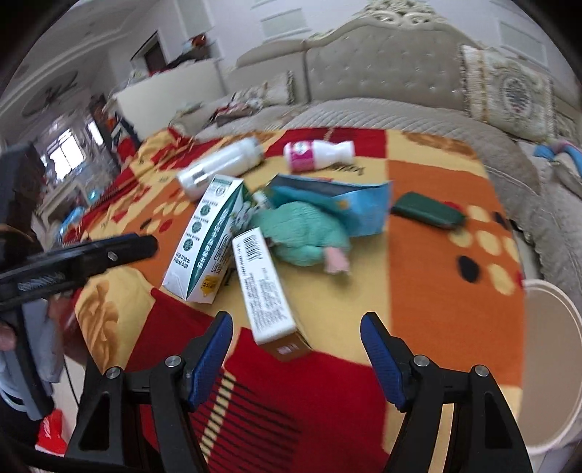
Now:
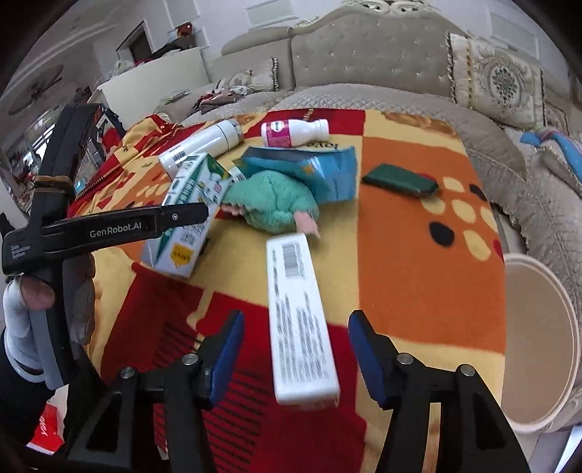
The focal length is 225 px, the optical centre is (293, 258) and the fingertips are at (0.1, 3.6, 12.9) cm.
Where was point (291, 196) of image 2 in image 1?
[322, 230]
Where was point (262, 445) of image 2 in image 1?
out of view
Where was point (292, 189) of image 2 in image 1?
[324, 223]
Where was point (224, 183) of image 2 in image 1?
[251, 210]
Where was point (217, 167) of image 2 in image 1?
[248, 196]
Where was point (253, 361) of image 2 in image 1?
[283, 401]
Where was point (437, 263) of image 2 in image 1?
[465, 299]
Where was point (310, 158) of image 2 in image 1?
[346, 193]
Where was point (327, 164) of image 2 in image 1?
[362, 200]
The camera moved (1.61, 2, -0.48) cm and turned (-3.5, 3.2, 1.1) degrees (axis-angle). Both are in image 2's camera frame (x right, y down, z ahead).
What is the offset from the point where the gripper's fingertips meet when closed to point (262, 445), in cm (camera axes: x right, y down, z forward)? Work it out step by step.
Match in image 1: out of view, so can't triangulate
Depth by eye ≈ 11.1 cm
Right of the camera ≈ -2.1 cm
Down from the camera ≈ 12.5 cm
From the fingertips = (right, down, depth) − fingertips = (-2.1, 12.5, 11.1) − (0.1, 3.6, 12.9) = (-2.2, 8.9, -1.8) cm
Is that point where the fingertips would close? no
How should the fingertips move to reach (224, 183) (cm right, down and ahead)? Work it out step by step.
Match in image 1: (251, 210)
Lens distortion: too large to triangulate
Depth by eye ≈ 21.5 cm
Right of the camera ≈ -7.0 cm
Down from the camera ≈ -7.8 cm
From the fingertips = (right, down, depth) − fingertips = (-7.0, -7.8, 21.5) − (0.1, 3.6, 12.9) = (-7.1, -11.4, 8.6) cm
Is that point where the fingertips would close? no
